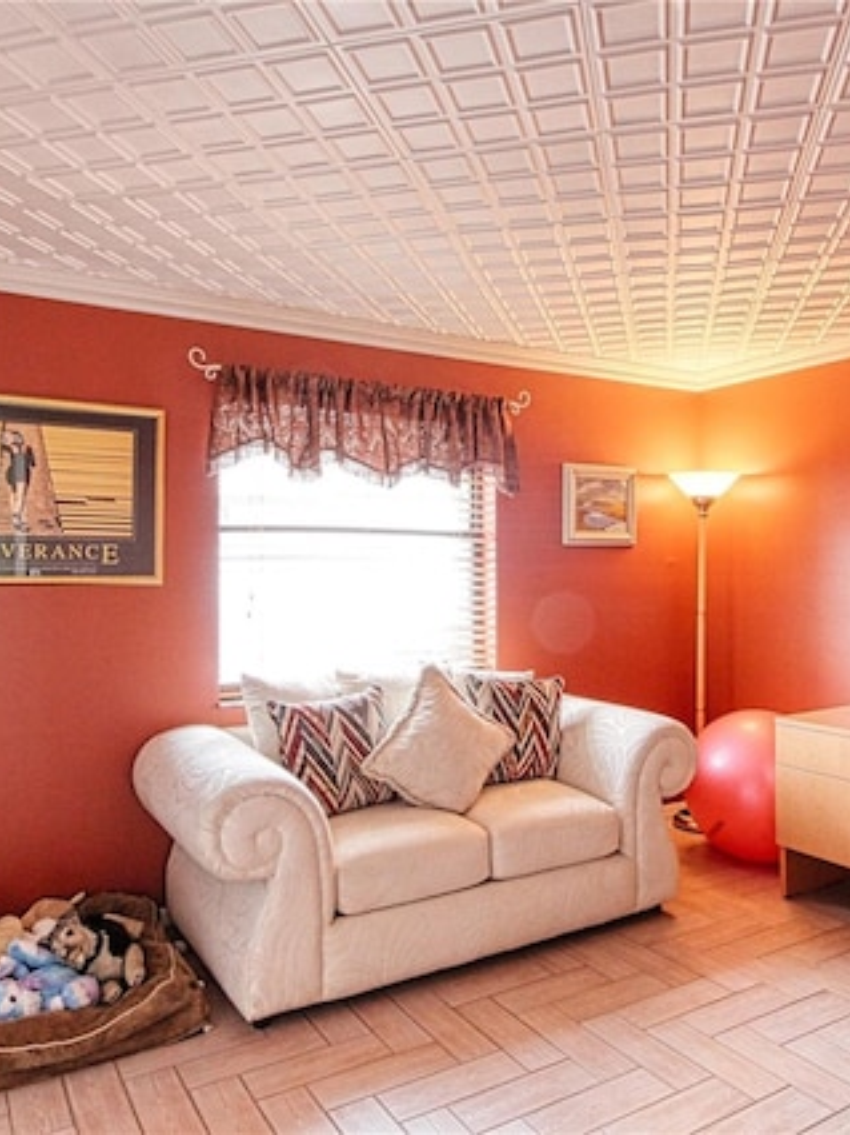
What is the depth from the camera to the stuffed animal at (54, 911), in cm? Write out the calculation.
Edges: (29, 931), (78, 891)
Real span across the line of sight ~ 21.2 cm
Span in pixels = sqrt((78 - 29)**2 + (931 - 891)**2) = 63 px
Focal length ~ 850 px
Depth = focal length * real span / span in pixels = 850 * 21.2 / 63 = 286.0 cm
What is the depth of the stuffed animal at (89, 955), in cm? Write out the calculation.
Edges: (64, 911), (144, 982)
Real span across the line of sight ~ 32.5 cm
Span in pixels = sqrt((144 - 64)**2 + (982 - 911)**2) = 107 px
Depth = focal length * real span / span in pixels = 850 * 32.5 / 107 = 258.2 cm
